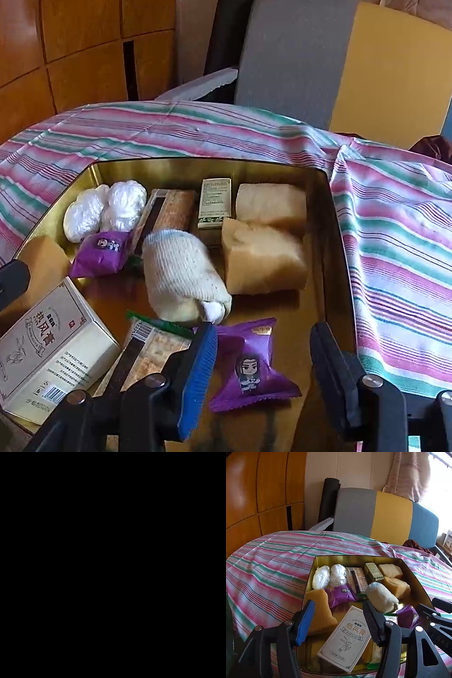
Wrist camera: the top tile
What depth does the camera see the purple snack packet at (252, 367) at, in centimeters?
15.0
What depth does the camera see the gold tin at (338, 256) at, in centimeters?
20.5
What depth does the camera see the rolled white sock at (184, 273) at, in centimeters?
18.0
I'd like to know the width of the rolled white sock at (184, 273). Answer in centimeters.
5.5
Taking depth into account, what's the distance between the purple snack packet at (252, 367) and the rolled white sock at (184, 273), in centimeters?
7.6
